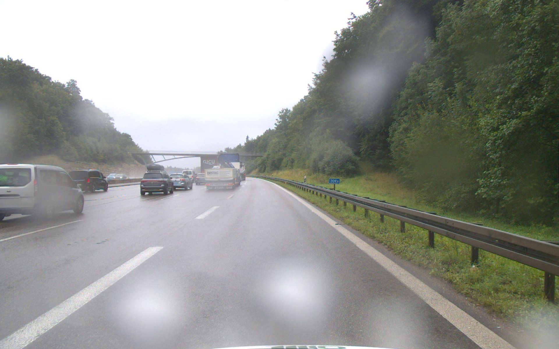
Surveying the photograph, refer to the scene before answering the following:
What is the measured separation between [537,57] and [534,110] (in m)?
1.53

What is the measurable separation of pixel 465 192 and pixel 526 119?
205 inches

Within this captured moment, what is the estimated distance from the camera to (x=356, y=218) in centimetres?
1485

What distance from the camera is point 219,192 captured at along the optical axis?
139 ft

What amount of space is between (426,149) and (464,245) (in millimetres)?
16246

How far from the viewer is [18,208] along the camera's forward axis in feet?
47.9

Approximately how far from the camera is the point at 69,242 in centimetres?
1046

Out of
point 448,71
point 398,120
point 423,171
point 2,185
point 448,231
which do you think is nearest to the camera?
point 448,231

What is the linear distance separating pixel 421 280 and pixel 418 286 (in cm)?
30

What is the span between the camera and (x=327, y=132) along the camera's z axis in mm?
68705

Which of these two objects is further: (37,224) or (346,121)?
(346,121)

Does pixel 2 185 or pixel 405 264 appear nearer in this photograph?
pixel 405 264

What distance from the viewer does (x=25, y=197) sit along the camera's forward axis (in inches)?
574

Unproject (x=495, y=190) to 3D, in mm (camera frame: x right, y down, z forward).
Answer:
(6950, 595, 15464)

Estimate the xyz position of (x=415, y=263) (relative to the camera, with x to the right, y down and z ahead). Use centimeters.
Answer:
(221, 147, 793)

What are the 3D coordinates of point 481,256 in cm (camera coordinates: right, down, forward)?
(309, 127, 734)

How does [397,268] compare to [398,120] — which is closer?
[397,268]

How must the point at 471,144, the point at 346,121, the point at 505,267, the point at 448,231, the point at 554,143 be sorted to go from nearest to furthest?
the point at 505,267
the point at 448,231
the point at 554,143
the point at 471,144
the point at 346,121

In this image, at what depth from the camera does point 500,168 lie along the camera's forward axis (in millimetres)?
18002

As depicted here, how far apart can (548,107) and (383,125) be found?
3942 centimetres

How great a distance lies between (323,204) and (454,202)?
5792 millimetres

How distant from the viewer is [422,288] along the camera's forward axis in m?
6.30

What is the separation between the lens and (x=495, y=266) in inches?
278
